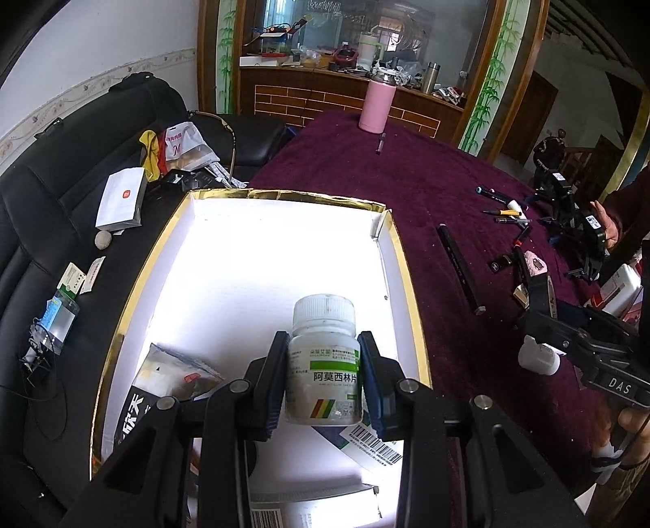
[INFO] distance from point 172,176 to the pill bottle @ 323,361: 106.9 cm
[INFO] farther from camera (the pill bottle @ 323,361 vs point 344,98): point 344,98
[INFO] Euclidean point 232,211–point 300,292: 12.4 cm
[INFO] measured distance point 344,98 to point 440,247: 106.0 cm
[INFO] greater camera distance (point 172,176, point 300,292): point 172,176
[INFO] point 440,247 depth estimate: 31.7 cm
